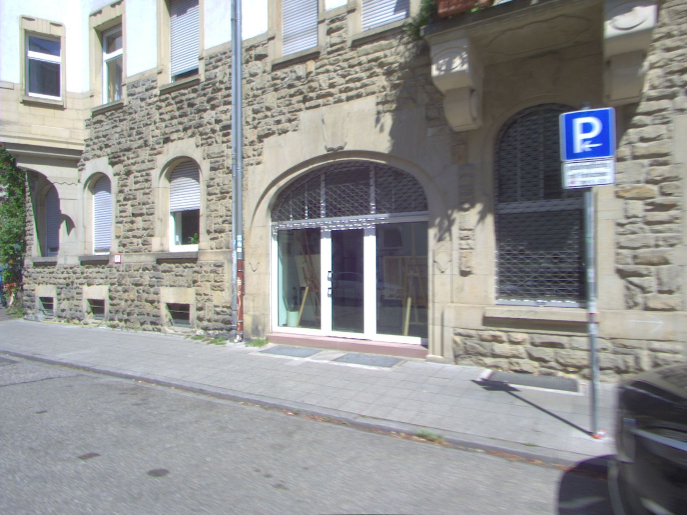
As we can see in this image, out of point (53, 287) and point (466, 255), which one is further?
point (53, 287)

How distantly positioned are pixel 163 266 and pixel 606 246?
345 inches

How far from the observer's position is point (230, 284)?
880cm

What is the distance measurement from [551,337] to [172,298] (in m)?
7.79

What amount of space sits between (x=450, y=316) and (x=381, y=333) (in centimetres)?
220

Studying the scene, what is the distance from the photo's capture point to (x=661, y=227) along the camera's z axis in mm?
5008

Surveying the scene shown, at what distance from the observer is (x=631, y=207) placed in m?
5.16

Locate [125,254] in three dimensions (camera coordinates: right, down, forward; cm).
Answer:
(-535, -7, 1069)

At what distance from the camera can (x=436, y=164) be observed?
655 cm

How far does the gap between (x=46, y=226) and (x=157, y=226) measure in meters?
5.41

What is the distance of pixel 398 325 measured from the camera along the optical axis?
30.5ft

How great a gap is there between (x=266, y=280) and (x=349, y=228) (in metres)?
2.00

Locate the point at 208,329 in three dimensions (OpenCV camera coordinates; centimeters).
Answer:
(-287, 149, 914)

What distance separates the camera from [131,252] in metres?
10.5

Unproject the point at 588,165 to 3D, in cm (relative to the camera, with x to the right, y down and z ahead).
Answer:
(223, -81, 374)

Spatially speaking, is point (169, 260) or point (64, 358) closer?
point (64, 358)

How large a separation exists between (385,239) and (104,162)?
25.6ft

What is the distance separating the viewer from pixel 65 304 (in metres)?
12.0

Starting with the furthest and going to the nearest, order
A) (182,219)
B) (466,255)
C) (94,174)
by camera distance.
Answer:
(94,174)
(182,219)
(466,255)

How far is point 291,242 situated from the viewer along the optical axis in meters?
9.59

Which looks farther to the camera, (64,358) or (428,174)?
(64,358)

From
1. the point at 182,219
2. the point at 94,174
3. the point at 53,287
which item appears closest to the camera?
the point at 182,219

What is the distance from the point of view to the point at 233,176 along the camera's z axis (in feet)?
29.0
